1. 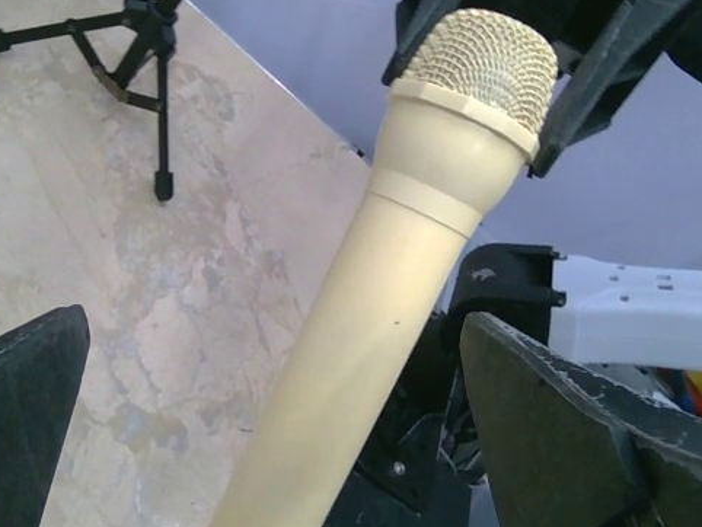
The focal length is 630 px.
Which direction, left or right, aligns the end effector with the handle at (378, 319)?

right

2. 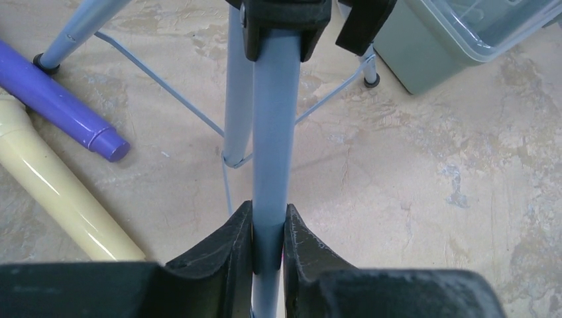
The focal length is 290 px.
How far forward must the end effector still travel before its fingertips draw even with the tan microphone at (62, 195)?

5.7 cm

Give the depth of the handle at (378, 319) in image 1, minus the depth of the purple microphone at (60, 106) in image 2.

-7.8 cm

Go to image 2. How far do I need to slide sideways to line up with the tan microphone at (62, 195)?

left: 18.1 cm

